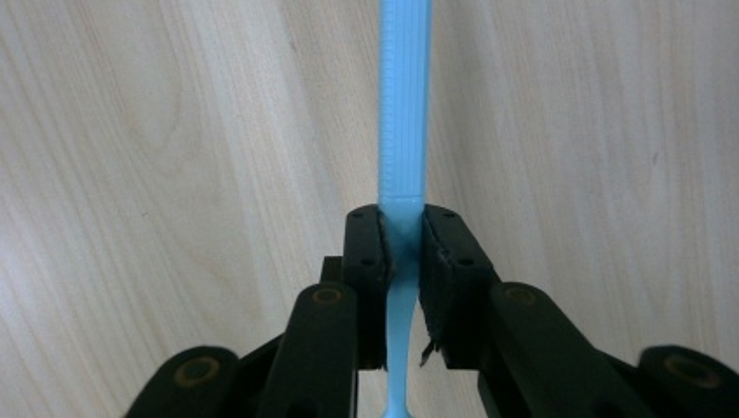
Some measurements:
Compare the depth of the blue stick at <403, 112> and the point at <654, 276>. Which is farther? The point at <654, 276>
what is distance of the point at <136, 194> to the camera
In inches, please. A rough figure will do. Approx. 7 inches
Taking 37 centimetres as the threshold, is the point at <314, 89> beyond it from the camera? Nope
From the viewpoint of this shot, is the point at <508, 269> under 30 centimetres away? Yep
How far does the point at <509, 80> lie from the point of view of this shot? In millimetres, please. Approx. 155 millimetres
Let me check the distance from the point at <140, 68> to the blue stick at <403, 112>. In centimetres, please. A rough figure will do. Approx. 14 centimetres
